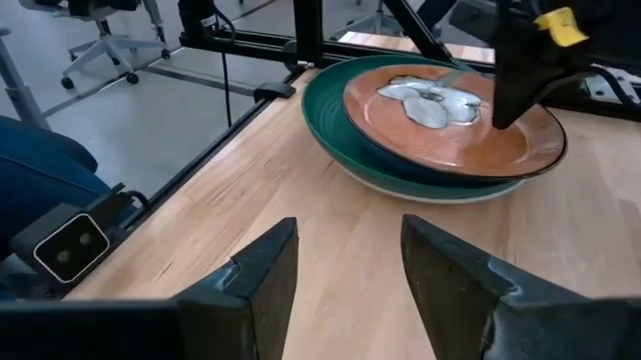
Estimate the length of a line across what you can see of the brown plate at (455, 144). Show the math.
True size ≈ 20.0 cm
Edge pixels: (343, 100), (564, 142)
Apparent size = √((564 − 343)² + (142 − 100)²) = 225 px
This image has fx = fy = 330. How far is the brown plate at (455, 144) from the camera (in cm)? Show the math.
Depth = focal length × true size ÷ apparent size = 330 × 20.0 ÷ 225 = 29.3 cm
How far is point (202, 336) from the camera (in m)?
0.041
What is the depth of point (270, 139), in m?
0.396
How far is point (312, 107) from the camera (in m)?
0.350
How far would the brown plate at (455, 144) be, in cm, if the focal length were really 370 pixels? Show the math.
Depth = focal length × true size ÷ apparent size = 370 × 20.0 ÷ 225 = 32.9 cm
